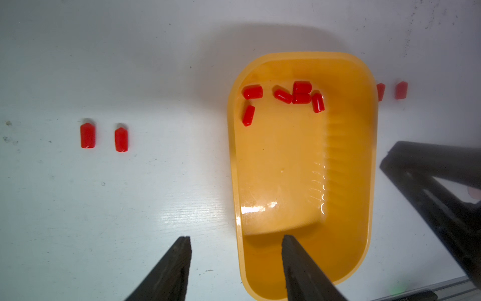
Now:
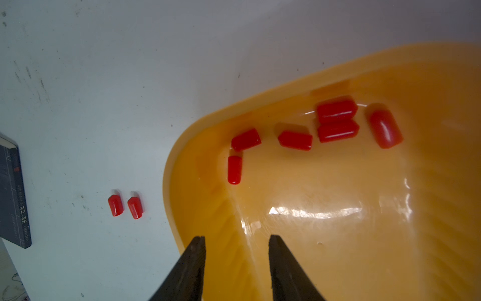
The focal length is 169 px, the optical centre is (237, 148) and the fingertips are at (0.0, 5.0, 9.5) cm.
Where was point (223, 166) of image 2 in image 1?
[238, 111]
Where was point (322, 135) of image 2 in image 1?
[295, 100]
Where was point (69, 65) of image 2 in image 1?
out of view
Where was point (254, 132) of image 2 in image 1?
[260, 89]
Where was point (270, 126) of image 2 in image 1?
[270, 86]
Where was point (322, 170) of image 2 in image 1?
[290, 122]
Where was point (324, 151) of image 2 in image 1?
[293, 110]
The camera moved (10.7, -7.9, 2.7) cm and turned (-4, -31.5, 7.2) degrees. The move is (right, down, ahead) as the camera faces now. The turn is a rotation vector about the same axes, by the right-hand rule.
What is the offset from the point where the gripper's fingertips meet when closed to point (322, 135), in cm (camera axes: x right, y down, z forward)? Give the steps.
Match in image 1: (295, 100)
Lens distortion: small
With the camera's turn undone = (295, 100) rotated by (4, 31.5, -7.2) degrees = (433, 42)
Disparity in x = 433 - 322 = 111 px
Pixels from centre = 433 - 237 = 196 px
Depth = (focal length × move right - pixels from centre × move ahead) / disparity = (169 × 10.7 - 196 × 2.7) / 111 = (1808.3 - 529.2) / 111 = 1279.1 / 111 = 11.5 cm
Right of the camera = (x - centre x) × depth / focal length = (322 - 237) × 11.5 / 169 = 5.8 cm
Down from the camera = (y - centre y) × depth / focal length = (135 - 148) × 11.5 / 169 = -0.9 cm
Offset = (right, down, depth) - fingertips = (5.8, -0.9, 11.5) - (0.0, 5.0, 9.5) = (5.8, -5.9, 2.0) cm
Would closing now pinch that exact spot? no
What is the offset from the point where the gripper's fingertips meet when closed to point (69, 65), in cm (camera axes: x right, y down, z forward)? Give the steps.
Match in image 1: out of view, so can't triangulate
Estimated depth ≈ 18.7 cm
Right of the camera ≈ -18.7 cm
Down from the camera ≈ -8.6 cm
Offset = (right, down, depth) - fingertips = (-18.7, -8.6, 18.7) - (0.0, 5.0, 9.5) = (-18.7, -13.6, 9.2) cm
Would closing now pinch that exact spot? no
